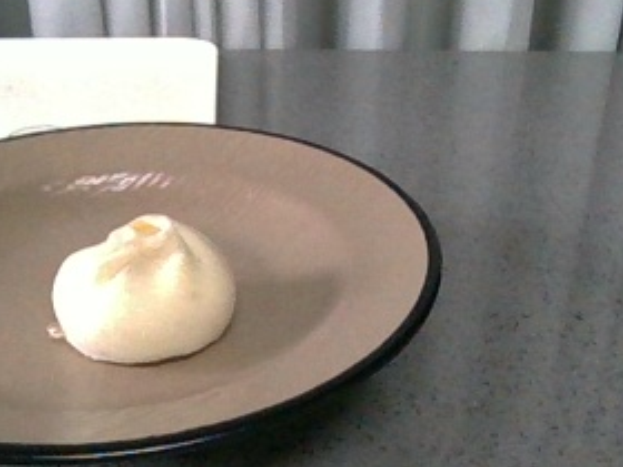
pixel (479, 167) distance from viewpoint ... 50.6 cm.
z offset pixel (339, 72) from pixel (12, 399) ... 39.6 cm.
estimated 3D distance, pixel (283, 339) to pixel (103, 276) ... 6.4 cm.
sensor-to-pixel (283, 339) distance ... 29.5 cm.
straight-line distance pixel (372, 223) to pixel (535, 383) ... 8.2 cm.
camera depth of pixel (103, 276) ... 27.0 cm.
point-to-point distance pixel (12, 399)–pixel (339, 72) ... 44.6 cm.
